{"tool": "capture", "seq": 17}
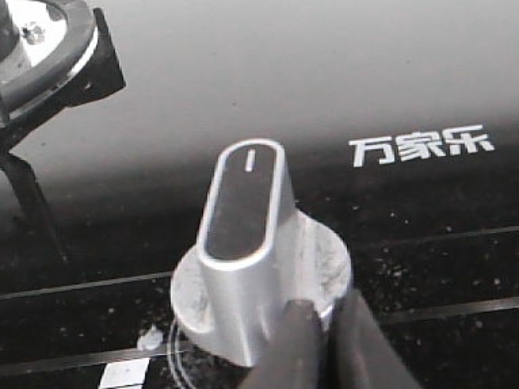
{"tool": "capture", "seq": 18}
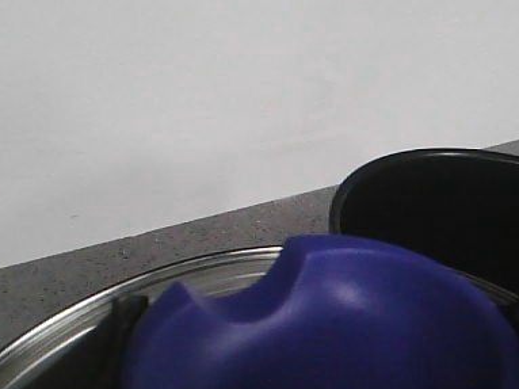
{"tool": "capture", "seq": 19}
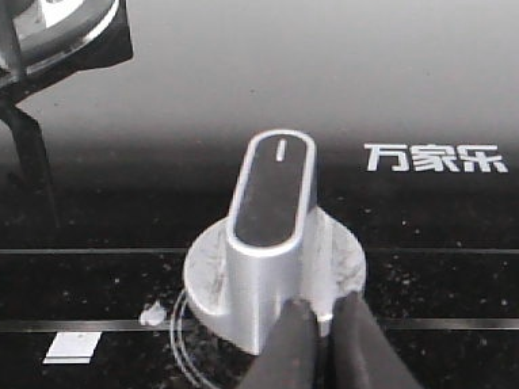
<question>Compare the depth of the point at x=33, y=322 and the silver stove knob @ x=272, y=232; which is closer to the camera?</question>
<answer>The silver stove knob @ x=272, y=232</answer>
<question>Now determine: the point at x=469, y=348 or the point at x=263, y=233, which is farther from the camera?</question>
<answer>The point at x=469, y=348</answer>
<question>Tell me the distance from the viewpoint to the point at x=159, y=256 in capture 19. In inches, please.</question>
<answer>~7.3 inches</answer>
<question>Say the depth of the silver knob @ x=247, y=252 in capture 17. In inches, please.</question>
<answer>~5.1 inches</answer>
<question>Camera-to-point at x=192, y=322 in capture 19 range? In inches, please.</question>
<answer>~6.6 inches</answer>
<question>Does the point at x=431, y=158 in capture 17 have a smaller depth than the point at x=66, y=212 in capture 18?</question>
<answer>Yes</answer>
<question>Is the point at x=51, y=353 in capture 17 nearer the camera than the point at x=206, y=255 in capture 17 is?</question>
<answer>No</answer>
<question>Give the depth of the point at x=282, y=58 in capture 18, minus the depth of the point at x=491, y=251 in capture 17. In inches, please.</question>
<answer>11.5 inches</answer>
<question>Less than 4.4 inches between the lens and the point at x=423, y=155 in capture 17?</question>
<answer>No</answer>
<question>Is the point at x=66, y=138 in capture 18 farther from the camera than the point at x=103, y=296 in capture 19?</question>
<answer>Yes</answer>
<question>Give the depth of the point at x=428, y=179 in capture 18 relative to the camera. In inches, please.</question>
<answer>~13.3 inches</answer>
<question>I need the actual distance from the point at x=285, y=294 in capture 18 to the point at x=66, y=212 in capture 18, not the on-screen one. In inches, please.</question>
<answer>~14.7 inches</answer>
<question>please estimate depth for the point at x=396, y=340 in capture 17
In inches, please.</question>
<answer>~6.2 inches</answer>
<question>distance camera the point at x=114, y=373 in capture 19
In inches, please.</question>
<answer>~6.2 inches</answer>
